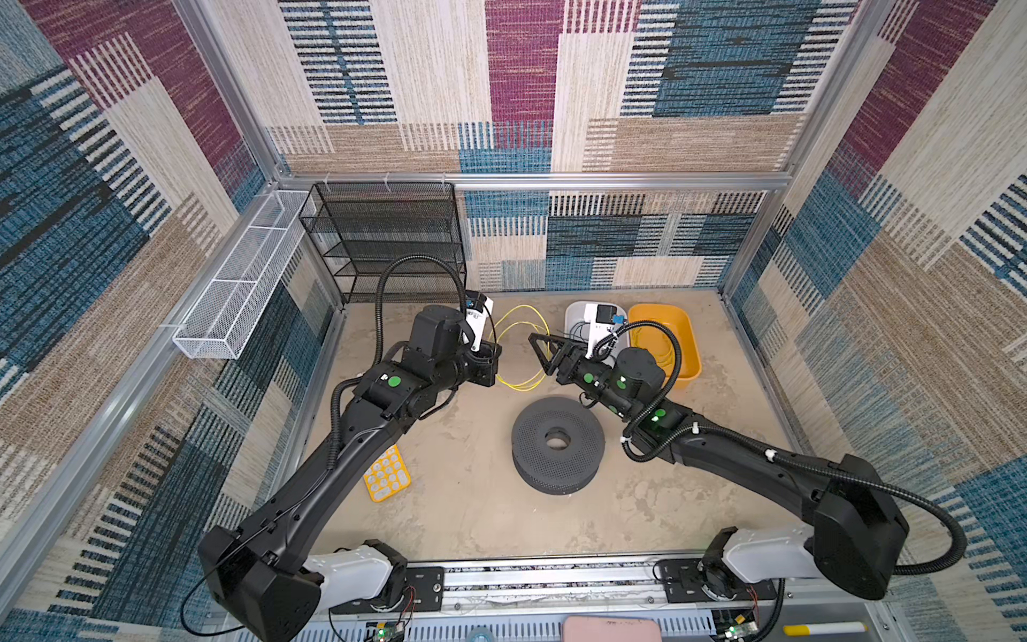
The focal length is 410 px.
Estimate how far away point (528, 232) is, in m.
1.12
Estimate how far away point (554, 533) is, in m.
0.81
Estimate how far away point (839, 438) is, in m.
0.85
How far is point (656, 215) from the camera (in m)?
1.10
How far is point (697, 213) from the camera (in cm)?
109.3
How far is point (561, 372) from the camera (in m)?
0.66
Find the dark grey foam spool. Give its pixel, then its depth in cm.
(558, 471), 81.9 cm
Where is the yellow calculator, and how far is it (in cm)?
(389, 475), 86.7 cm
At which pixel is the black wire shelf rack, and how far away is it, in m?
(356, 231), 1.101 m
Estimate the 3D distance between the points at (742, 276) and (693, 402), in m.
0.47
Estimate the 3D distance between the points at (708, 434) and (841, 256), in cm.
58.1
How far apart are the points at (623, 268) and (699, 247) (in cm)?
21.9
